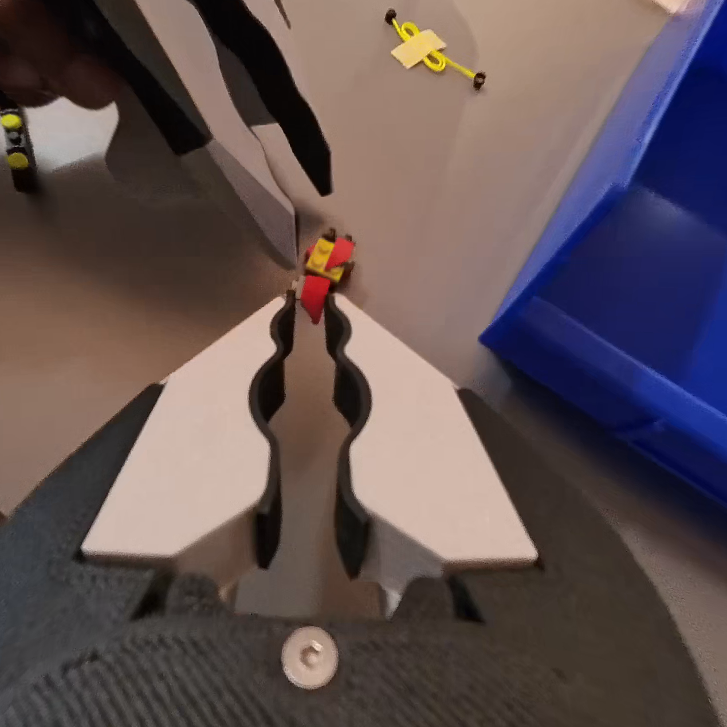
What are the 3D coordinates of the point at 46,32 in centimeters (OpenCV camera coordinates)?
(-9.5, -9.8, 11.9)

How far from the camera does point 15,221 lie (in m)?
0.185

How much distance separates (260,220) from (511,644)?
14.1cm

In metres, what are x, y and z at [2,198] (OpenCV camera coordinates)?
(-0.166, -0.076, 0.186)

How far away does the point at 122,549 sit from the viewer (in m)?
0.062

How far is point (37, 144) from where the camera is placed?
0.197 m

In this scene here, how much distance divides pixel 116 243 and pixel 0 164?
0.226 feet

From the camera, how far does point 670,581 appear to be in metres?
0.209

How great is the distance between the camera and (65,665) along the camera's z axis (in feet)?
0.156

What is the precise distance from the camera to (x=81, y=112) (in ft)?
0.678

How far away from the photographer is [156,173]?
152mm

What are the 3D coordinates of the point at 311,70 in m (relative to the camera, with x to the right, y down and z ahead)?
(-0.032, -0.166, 0.247)

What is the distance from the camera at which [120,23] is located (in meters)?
0.100

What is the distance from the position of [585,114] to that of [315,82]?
0.161 meters

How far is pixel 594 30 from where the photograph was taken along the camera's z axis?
0.306 meters
